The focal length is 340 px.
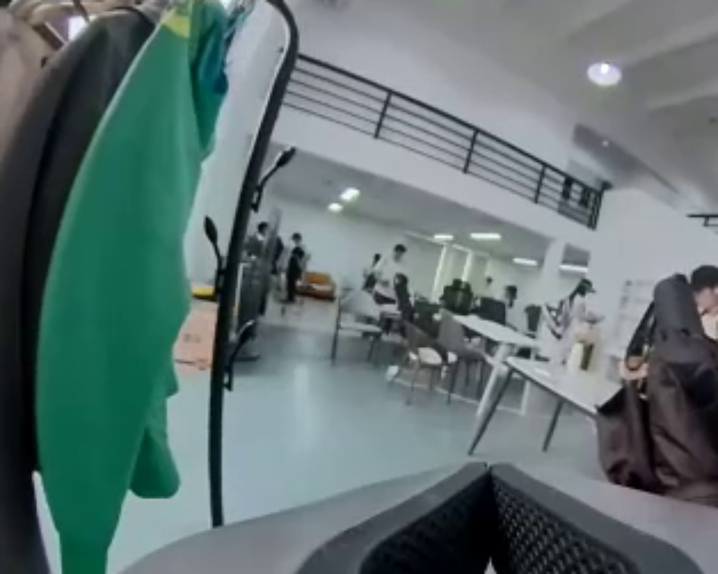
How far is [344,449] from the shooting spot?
2.187m

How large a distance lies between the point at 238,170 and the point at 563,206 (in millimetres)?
5285

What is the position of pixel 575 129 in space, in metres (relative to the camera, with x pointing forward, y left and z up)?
(5.352, -3.905, 3.135)

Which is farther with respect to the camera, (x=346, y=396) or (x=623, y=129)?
(x=623, y=129)

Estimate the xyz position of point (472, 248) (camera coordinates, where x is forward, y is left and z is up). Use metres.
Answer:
(5.903, -1.977, 0.712)

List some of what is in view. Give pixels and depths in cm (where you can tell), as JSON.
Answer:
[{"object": "coat rack", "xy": [220, 353], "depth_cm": 57.8}, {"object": "green shirt", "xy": [117, 284]}]

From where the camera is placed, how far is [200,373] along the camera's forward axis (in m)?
2.837

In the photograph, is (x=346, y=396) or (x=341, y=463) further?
(x=346, y=396)

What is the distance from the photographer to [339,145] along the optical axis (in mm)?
4923

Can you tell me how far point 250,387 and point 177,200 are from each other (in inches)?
109.34

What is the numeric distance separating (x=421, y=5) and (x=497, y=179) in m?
3.107

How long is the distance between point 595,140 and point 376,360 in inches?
231.86

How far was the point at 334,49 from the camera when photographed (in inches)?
188.36

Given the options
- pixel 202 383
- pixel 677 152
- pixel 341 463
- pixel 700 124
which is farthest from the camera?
pixel 677 152

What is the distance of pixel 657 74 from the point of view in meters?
3.993

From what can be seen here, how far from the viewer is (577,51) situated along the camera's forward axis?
15.320 ft

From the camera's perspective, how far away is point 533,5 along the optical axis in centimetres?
420.2

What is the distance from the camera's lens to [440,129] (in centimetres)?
505.5
